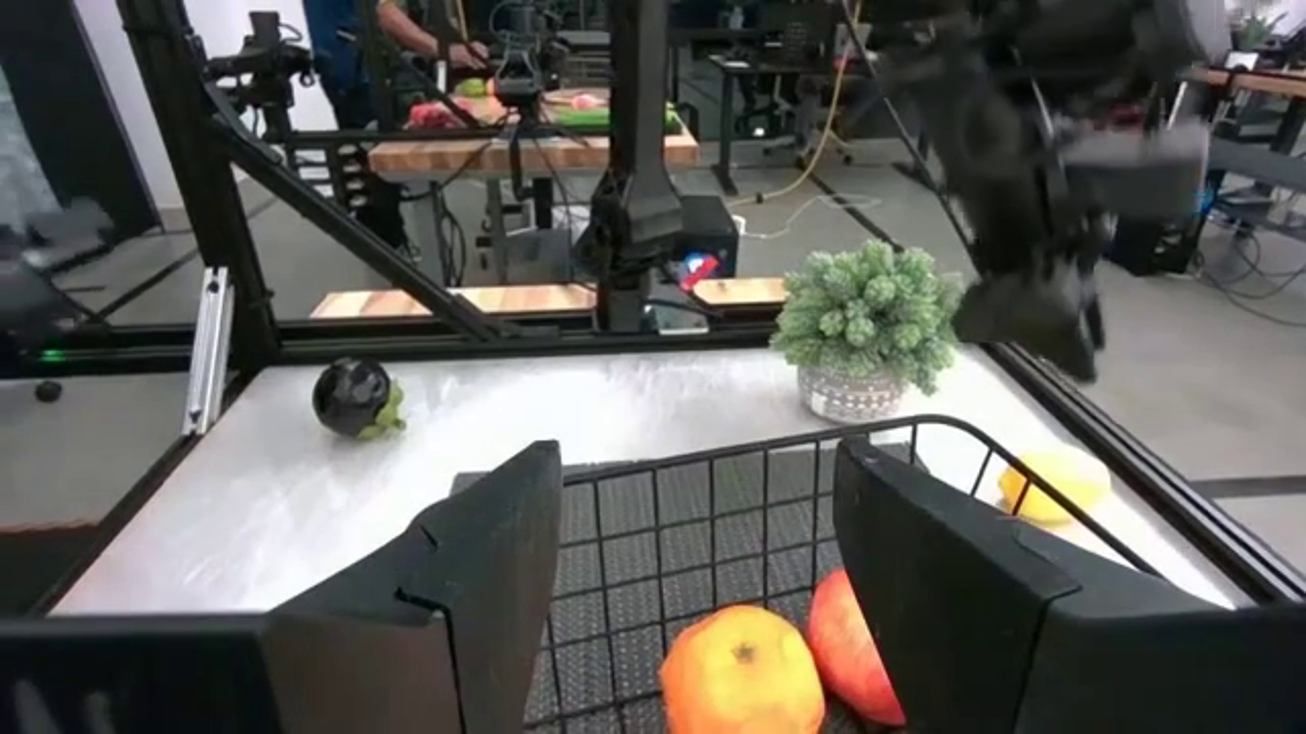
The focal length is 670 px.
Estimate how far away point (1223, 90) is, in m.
2.806
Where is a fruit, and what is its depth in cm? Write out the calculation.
Pixel: (741, 682)
Edge pixels: (662, 669), (815, 669)
Span in pixels = 815 - 662 = 153 px
Real span ≈ 6.7 cm
Depth = focal length * real span / span in pixels = 670 * 6.7 / 153 = 29.3 cm
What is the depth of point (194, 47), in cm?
52.5
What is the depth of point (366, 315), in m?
0.733
